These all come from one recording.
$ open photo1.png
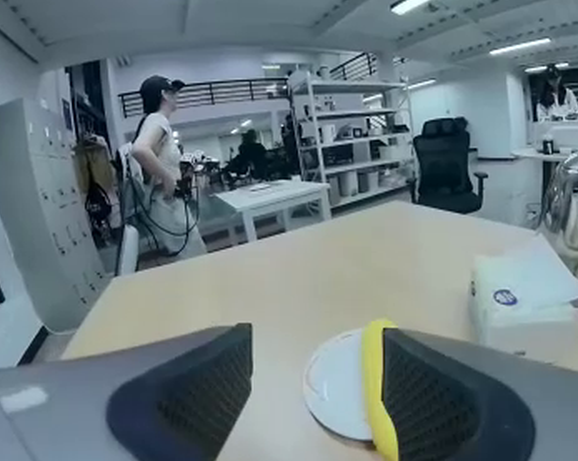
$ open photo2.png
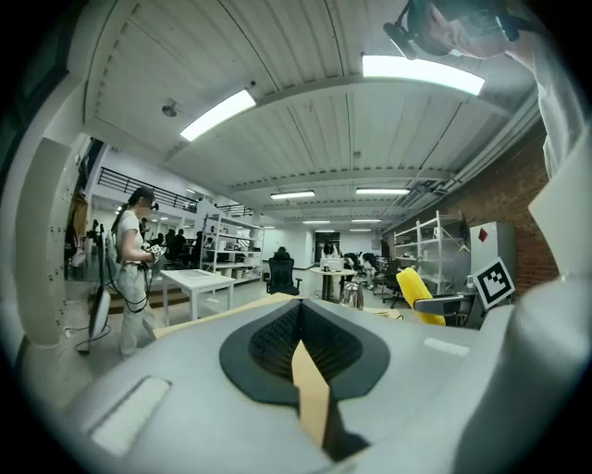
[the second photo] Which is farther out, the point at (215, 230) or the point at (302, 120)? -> point at (215, 230)
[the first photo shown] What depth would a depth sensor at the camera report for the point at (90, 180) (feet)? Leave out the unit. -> 9.6
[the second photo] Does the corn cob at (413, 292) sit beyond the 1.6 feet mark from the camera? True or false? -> False.
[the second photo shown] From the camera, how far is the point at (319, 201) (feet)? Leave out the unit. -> 15.3
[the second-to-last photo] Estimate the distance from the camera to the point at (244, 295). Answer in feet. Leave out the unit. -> 1.6
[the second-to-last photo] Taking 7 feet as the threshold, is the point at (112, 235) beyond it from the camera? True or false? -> True.
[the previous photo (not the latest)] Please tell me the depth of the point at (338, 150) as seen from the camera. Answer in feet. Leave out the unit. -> 13.5
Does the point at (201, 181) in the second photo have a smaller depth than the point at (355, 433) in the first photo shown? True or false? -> False.
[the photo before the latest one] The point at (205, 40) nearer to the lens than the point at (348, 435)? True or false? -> False.
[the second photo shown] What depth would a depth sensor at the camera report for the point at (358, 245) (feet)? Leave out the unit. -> 16.7
